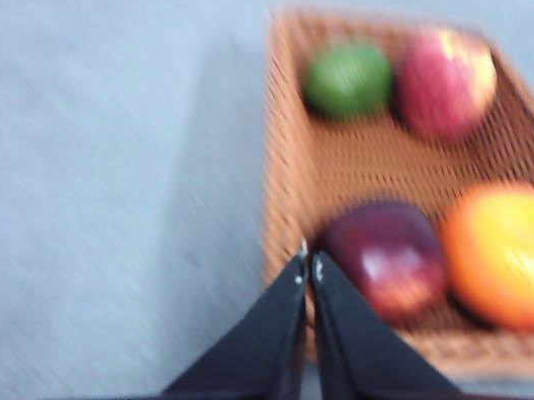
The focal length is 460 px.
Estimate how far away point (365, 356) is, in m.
0.078
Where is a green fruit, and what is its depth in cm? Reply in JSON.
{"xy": [349, 80], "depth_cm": 33.2}
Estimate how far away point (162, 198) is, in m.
0.297
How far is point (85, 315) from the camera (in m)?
0.232
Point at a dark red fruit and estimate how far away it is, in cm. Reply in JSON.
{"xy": [387, 258], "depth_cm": 20.4}
